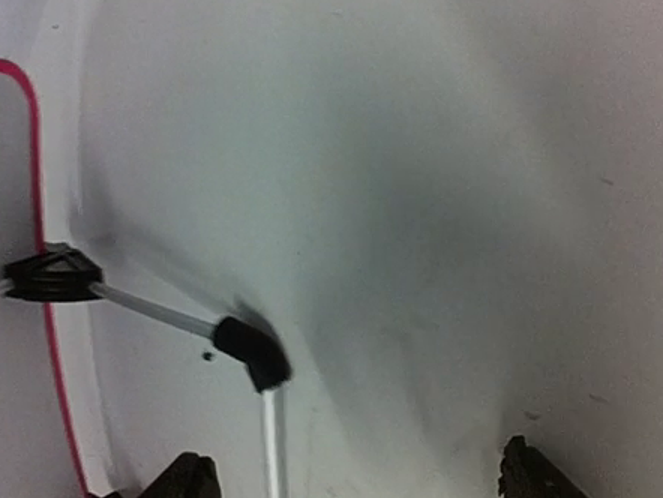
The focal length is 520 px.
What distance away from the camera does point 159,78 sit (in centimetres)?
17.4

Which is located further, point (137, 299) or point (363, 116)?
point (137, 299)

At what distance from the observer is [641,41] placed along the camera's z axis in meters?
0.070

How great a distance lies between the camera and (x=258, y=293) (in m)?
0.148

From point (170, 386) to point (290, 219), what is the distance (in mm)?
105

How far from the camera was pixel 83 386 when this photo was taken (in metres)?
0.287

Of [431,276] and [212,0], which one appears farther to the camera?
[212,0]

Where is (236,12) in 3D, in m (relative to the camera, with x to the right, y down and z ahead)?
(-0.029, -0.069, 0.140)

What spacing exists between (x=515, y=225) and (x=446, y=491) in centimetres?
6.5

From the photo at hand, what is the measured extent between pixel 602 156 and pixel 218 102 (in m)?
0.112

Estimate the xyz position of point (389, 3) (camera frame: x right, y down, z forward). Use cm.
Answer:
(1.2, -5.3, 10.4)

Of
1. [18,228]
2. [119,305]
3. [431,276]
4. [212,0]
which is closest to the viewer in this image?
[431,276]

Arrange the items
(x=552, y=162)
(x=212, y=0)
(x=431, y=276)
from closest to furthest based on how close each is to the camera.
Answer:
(x=552, y=162), (x=431, y=276), (x=212, y=0)

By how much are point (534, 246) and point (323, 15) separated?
74 millimetres

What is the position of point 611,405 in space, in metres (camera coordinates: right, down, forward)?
(0.051, 0.029, 0.082)

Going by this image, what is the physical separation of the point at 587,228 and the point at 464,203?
2.5cm

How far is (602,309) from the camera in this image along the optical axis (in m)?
0.082

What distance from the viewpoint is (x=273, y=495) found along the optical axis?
0.525 ft

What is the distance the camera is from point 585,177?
0.266ft

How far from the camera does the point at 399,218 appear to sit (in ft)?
0.361

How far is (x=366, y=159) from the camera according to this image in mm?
114

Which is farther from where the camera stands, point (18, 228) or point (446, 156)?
point (18, 228)

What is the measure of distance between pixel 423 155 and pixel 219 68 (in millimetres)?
78
